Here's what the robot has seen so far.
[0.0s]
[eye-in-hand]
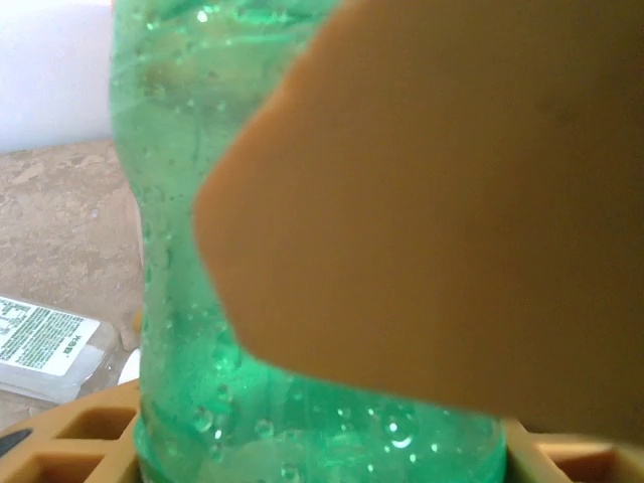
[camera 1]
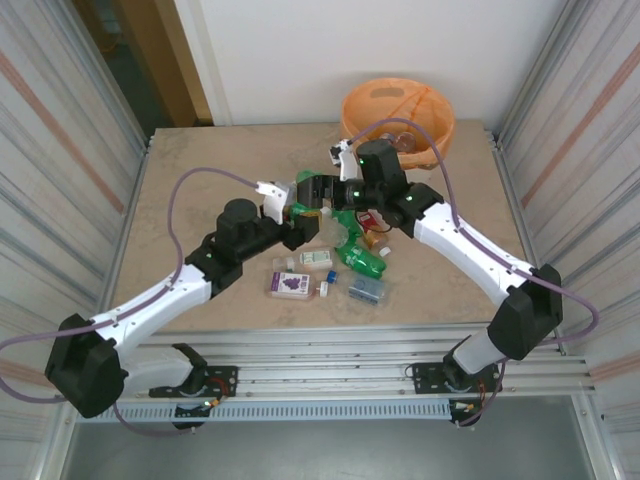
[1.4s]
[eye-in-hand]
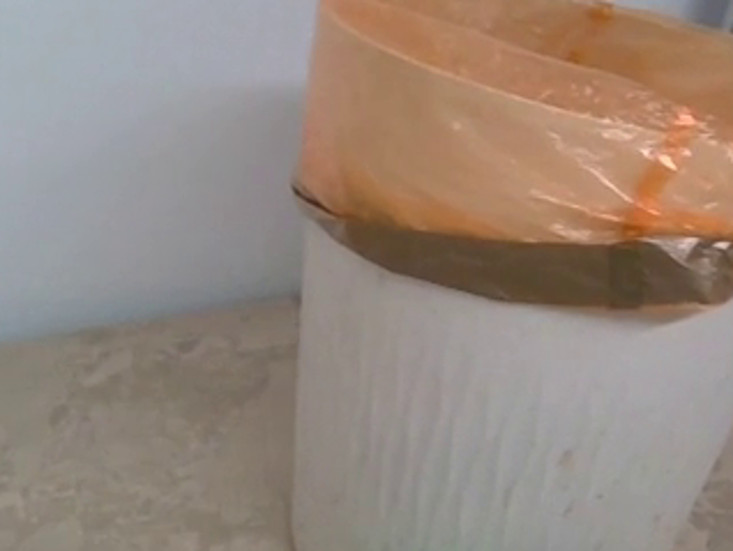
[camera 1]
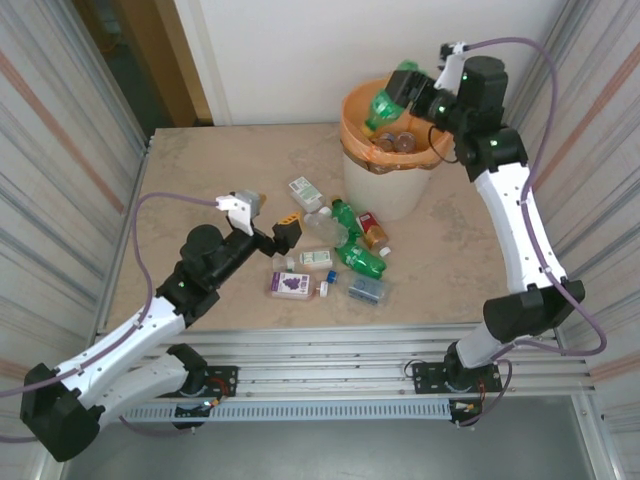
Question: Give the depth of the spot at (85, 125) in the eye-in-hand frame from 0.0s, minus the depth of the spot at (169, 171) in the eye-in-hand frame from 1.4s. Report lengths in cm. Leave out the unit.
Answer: -12.2

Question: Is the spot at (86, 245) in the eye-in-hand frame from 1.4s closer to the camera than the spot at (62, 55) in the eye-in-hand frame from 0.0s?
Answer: no

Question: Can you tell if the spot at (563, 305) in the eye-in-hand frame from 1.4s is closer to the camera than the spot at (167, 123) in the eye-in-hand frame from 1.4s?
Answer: yes

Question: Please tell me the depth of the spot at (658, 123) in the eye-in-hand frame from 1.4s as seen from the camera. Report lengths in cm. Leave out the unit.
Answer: 29.7

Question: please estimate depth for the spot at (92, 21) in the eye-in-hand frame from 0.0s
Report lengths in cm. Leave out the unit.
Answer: 49.5

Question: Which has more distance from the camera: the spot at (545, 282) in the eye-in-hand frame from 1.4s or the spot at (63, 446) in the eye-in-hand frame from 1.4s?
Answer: spot at (63, 446) in the eye-in-hand frame from 1.4s

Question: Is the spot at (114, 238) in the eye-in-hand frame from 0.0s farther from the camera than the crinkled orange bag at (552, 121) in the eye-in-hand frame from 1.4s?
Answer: yes

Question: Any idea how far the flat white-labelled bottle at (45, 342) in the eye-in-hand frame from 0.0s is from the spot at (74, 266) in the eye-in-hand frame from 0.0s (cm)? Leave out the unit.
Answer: 12.7

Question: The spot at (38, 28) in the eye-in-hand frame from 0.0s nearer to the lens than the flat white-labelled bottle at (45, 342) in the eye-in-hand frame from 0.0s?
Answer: no

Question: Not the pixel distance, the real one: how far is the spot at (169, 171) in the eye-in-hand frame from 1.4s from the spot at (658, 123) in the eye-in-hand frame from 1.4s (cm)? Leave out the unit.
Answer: 46.1

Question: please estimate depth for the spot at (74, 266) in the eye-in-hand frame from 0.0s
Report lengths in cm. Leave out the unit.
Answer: 40.0

